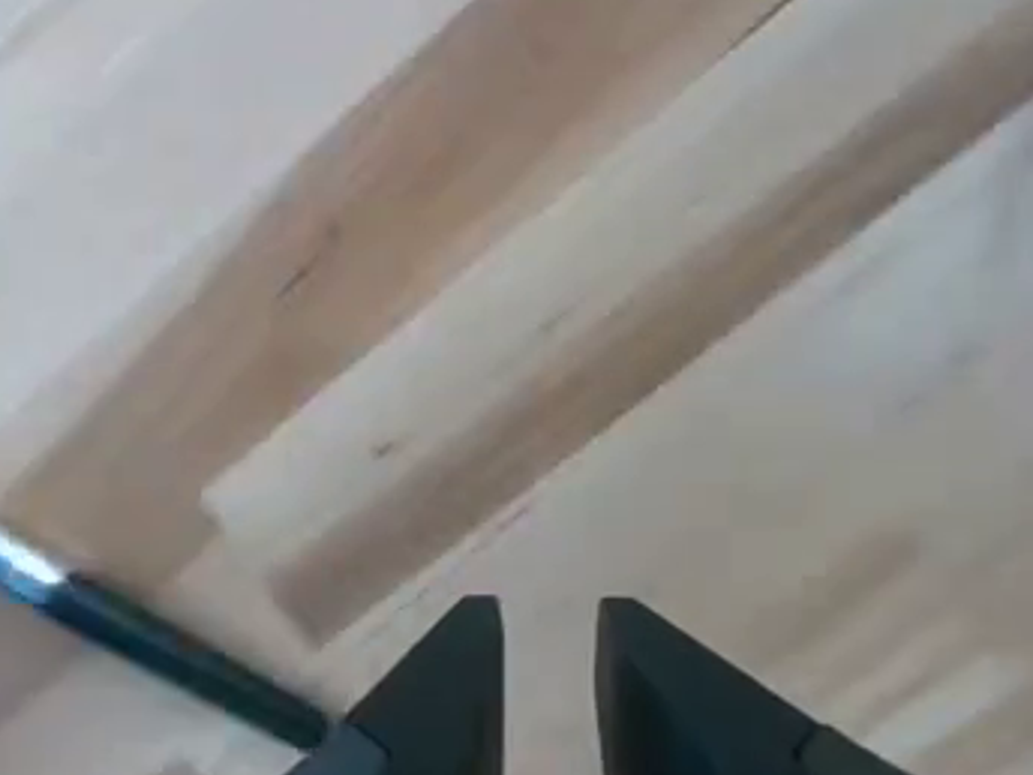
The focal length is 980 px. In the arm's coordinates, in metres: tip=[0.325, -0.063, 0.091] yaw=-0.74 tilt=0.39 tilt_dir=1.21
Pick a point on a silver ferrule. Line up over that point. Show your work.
Silver ferrule: at (49, 569)
Going straight down, the gripper lands at: (592, 580)
Offset right in the image ≈ -0.122 m
Offset up in the image ≈ 0.001 m
Image right, in the arm's axes = (cos(yaw), sin(yaw)) = (cos(-0.74), sin(-0.74)) = (0.738, -0.674)
Image up, in the arm's axes = (-sin(yaw), cos(yaw)) = (0.674, 0.738)
Move = offset right × image right + offset up × image up = -0.122 × (0.738, -0.674) + 0.001 × (0.674, 0.738) = (-0.089, 0.083) m
New position = tip + move = (0.325, -0.063) + (-0.089, 0.083) = (0.236, 0.020) m
Distance to move = √((-0.089)² + 0.083²) = 0.122 m
Lined up already (within 0.02 m)? 0.122 ≥ 0.02, so no
